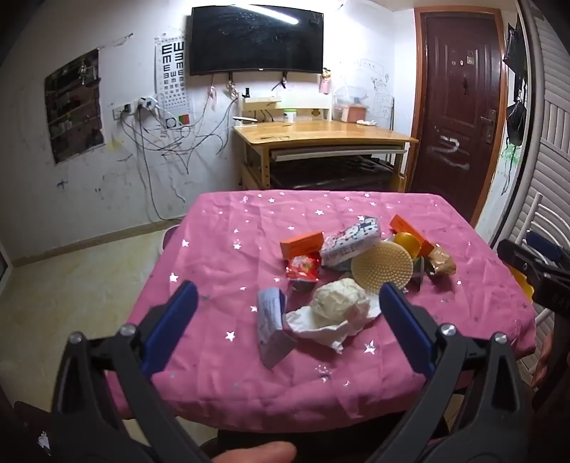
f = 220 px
Question: camera distance: point <224, 332> less than point <374, 146>? Return a boolean.
Answer: true

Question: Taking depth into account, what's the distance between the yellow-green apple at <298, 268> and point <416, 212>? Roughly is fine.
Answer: yellow-green apple not visible

Question: I need to know which is nearer the camera, point <155, 220> or point <115, 294>.
Answer: point <115, 294>

Question: Locate the pink tablecloth and estimate the distance from the camera (m).
Answer: <221, 256>, 0.29 metres

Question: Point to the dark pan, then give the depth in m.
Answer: not visible

